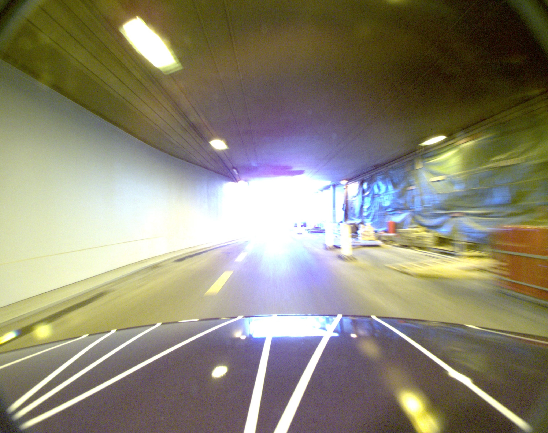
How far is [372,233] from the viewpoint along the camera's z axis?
1068 cm

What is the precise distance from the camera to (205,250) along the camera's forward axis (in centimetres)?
1005

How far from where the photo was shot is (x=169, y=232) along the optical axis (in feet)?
28.3

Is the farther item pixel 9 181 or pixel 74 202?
pixel 74 202

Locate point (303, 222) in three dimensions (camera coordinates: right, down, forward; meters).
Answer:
(3.92, 0.53, 26.16)

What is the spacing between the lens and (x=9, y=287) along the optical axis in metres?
3.45

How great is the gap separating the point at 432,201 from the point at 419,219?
111cm

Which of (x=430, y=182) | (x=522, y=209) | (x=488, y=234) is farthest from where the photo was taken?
(x=430, y=182)

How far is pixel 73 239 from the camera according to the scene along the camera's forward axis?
15.1ft

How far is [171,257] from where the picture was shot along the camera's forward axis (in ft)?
27.2

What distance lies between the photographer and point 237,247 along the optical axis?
10890mm

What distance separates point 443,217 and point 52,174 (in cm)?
1218

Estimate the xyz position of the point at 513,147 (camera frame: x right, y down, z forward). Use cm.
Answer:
(691, -206, 558)

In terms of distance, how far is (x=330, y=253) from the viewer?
847cm

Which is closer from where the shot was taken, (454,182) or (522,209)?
(522,209)

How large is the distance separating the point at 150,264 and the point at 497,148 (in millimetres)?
12117

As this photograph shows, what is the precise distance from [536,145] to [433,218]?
371 centimetres

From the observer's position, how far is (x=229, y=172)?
38.3 feet

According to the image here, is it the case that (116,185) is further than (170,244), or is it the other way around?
(170,244)

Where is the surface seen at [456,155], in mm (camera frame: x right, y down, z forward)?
(6812, -2370, 7233)

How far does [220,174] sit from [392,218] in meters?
10.5

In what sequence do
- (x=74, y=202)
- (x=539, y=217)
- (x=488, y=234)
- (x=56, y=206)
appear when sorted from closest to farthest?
(x=56, y=206) → (x=74, y=202) → (x=539, y=217) → (x=488, y=234)

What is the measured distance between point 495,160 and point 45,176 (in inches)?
470
